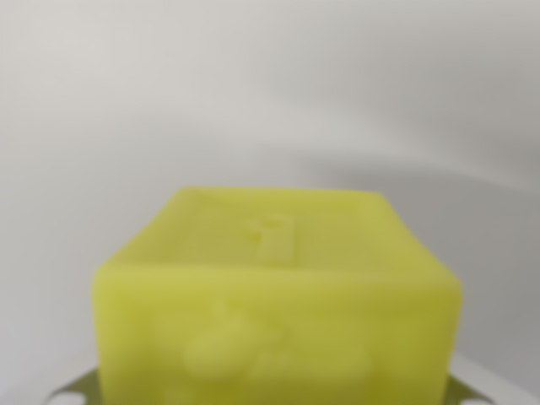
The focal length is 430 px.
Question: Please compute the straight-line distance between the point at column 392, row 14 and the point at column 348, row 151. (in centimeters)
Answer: My estimate is 5.4 cm.

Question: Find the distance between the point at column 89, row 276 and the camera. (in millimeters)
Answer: Around 195 mm.

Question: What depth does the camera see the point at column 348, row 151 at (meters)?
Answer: Roughly 0.178 m.

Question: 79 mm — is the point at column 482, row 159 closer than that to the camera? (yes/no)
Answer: No

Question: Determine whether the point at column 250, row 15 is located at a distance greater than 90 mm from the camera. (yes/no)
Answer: Yes

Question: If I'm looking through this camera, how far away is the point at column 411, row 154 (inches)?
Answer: It's 7.0 in away.

